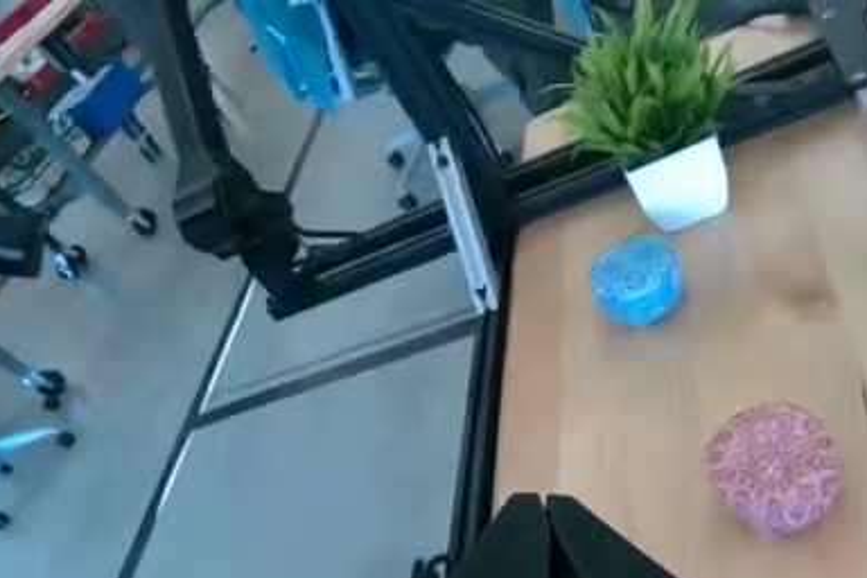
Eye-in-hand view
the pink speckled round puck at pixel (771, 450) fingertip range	29cm.
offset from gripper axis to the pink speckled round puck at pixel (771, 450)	13cm right and 10cm down.
